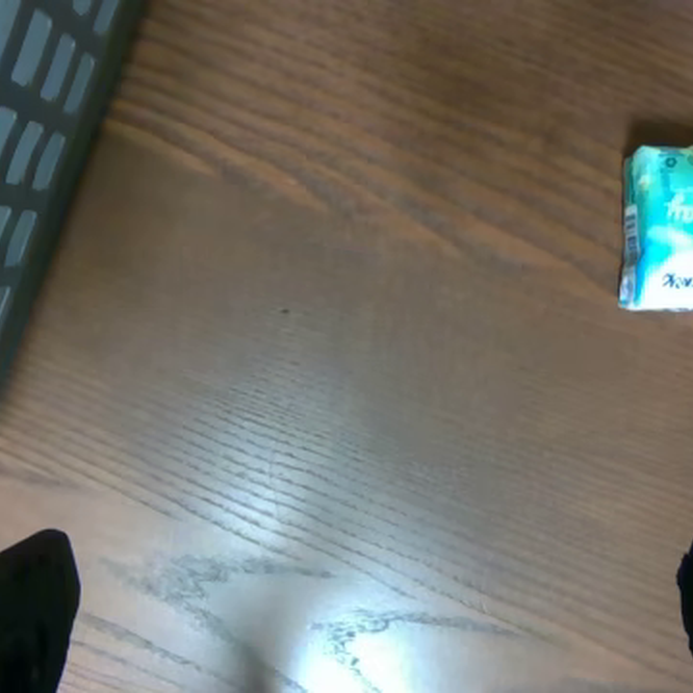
tool tip to the teal wipes packet @ (690,241) along axis: 20.5 cm.
hand lateral shift for the teal wipes packet @ (690,241): 14.4 cm to the right.
